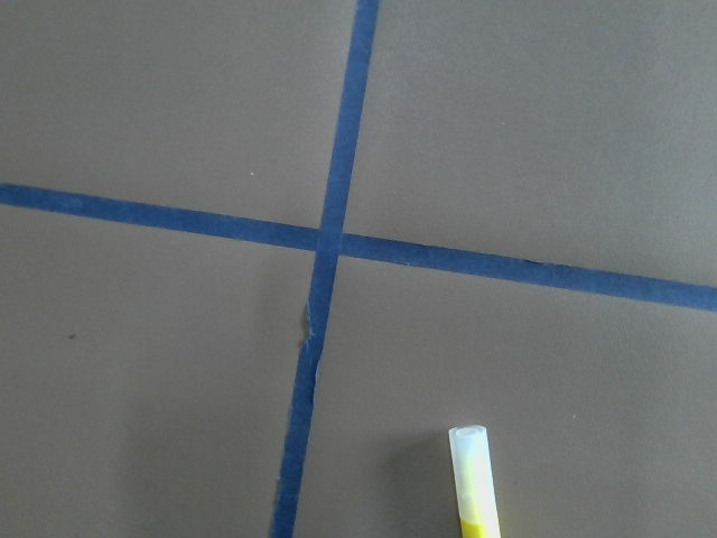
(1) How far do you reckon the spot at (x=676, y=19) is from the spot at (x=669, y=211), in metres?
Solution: 0.084 meters.
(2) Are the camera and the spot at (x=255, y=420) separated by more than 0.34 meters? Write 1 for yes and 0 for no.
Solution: 0
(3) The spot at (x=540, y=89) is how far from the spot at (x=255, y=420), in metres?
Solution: 0.193 meters.
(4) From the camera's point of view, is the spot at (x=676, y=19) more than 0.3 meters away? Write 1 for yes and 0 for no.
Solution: 0
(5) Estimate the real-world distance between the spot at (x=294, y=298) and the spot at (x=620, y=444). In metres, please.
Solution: 0.154 meters.
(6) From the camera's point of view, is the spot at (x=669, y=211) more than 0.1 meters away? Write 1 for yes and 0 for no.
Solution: 1
